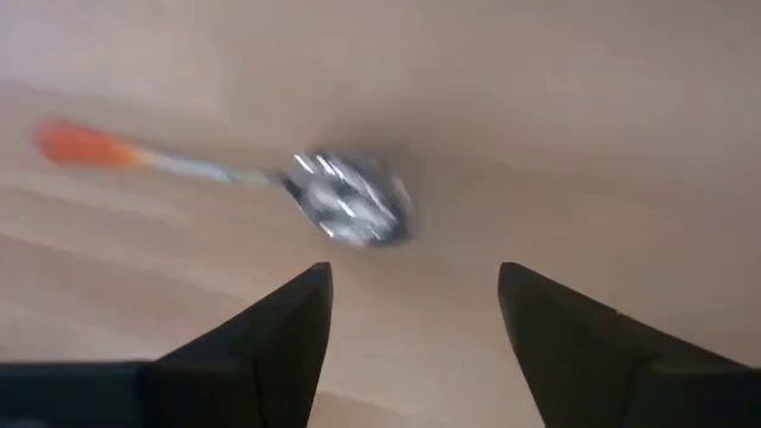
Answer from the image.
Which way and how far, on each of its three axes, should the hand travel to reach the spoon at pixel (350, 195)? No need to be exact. 22 mm left, 6 mm up and 57 mm forward.
